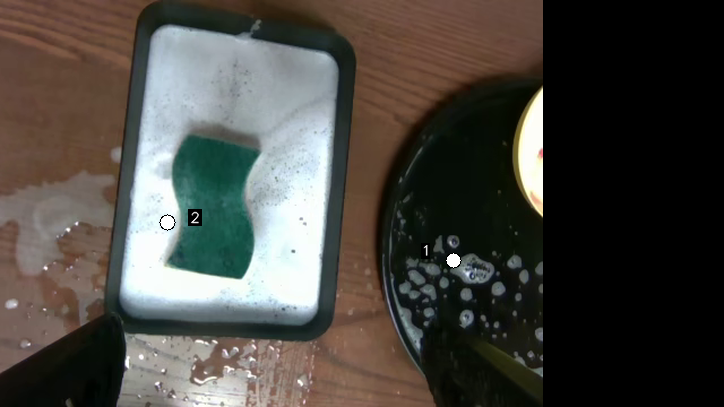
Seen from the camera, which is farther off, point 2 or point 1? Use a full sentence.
Comparing point 2 with point 1, the object at greater depth is point 1.
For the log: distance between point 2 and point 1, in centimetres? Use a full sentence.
Point 1 lies at a distance from point 2 of about 28.2 cm.
